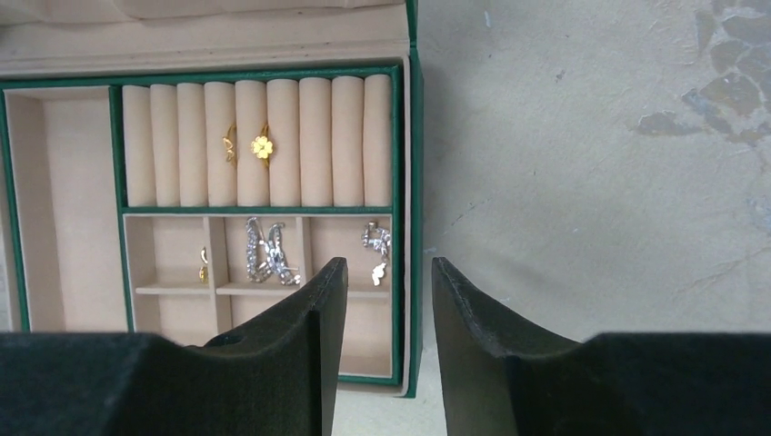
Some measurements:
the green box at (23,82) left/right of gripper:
Left.
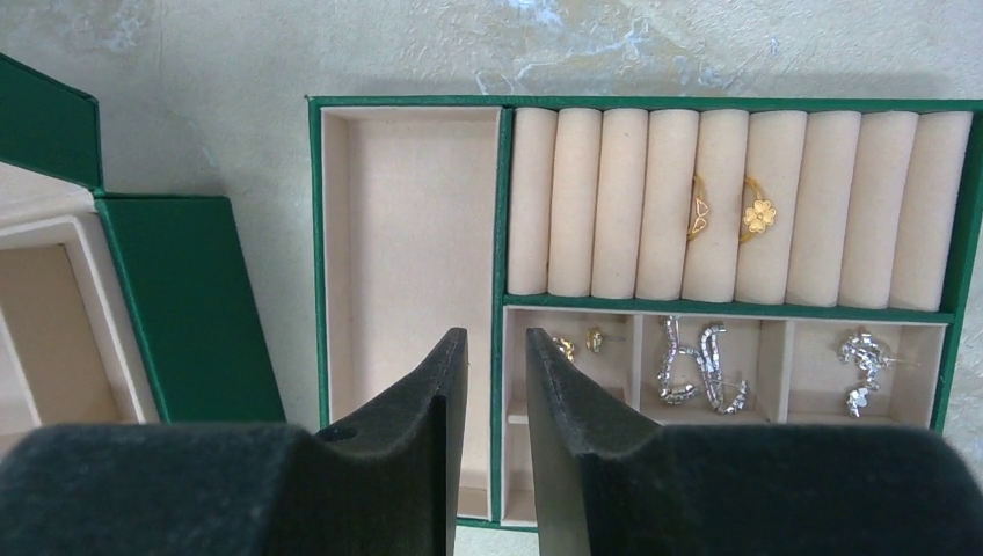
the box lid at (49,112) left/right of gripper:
Left.
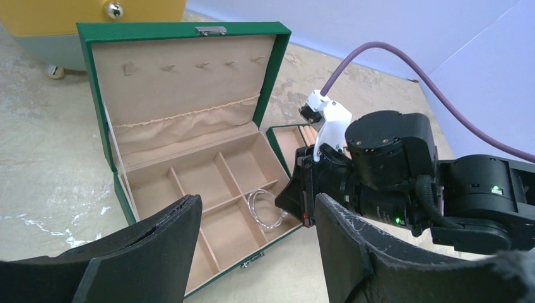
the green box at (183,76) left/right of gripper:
Left.
